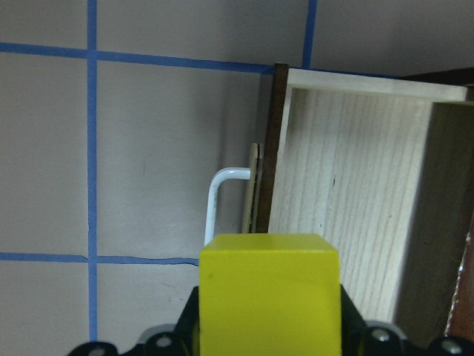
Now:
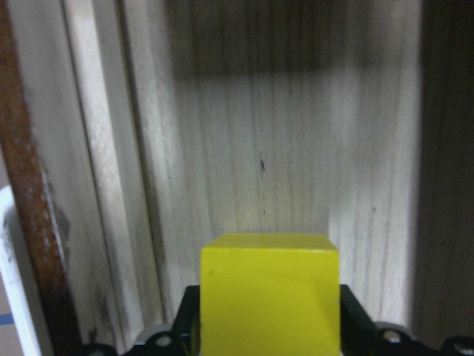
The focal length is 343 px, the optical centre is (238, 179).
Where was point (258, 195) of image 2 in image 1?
[329, 198]
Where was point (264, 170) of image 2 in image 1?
[334, 184]
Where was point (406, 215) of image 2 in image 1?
[407, 223]
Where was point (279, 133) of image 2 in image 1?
[347, 166]
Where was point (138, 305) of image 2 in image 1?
hidden
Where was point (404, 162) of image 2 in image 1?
[410, 193]
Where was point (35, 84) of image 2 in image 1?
[281, 136]
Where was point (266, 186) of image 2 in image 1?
[334, 193]
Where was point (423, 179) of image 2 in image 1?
[419, 204]
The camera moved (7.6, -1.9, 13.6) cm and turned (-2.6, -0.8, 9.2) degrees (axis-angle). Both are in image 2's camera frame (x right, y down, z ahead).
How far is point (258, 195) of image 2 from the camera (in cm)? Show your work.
Same point in image 1: (329, 198)
Lens distortion: small
With the camera's turn undone = (329, 198) rotated by (2.6, 0.8, -9.2) degrees = (335, 167)
Parallax in x = 335 − 258 = 77 px
Pixels from centre = 335 − 238 = 97 px
Depth = (focal length × move right − pixels from centre × move ahead) ÷ parallax = (343 × 7.6 − 97 × 13.6) ÷ 77 = (2606.8 − 1319.2) ÷ 77 = 1287.6 ÷ 77 = 16.7 cm
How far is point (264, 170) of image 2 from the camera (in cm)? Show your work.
Same point in image 1: (334, 184)
Lens distortion: small
With the camera's turn undone = (334, 184) rotated by (2.6, 0.8, -9.2) degrees = (338, 153)
Parallax in x = 338 − 264 = 74 px
Pixels from centre = 338 − 238 = 100 px
Depth = (focal length × move right − pixels from centre × move ahead) ÷ parallax = (343 × 7.6 − 100 × 13.6) ÷ 74 = (2606.8 − 1360) ÷ 74 = 1246.8 ÷ 74 = 16.8 cm
